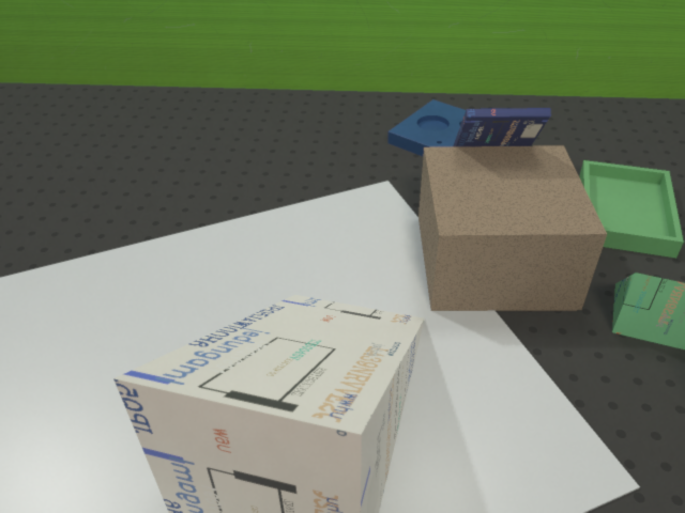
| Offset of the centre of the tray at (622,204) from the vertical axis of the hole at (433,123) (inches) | 7 |
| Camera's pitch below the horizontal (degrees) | 41 |
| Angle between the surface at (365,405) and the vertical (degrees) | 54 |
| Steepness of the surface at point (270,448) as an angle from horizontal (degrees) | 90 |
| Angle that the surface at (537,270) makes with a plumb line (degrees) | 0 |
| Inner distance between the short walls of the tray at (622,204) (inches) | 3 |
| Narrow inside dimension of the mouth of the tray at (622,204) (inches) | 2 |
